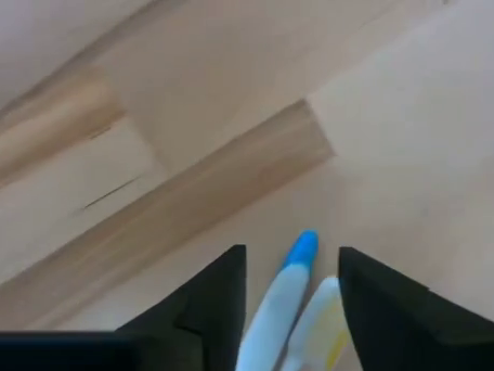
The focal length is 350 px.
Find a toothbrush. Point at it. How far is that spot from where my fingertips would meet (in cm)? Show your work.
Where the fingertips would meet: pixel (293, 259), depth ≈ 11.0 cm
Toothbrush: pixel (265, 336), depth ≈ 12.2 cm
Ahead = object depth - fingertip depth = 12.2 - 11.0 = 1.2 cm
Right of the fingertips ≈ -0.8 cm
Down from the fingertips ≈ 2.9 cm
Distance = √(ahead² + right² + down²) = √(1.2² + (-0.8)² + 2.9²) = 3.2 cm
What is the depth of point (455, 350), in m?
0.052
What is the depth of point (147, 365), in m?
0.038
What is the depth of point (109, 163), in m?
0.115
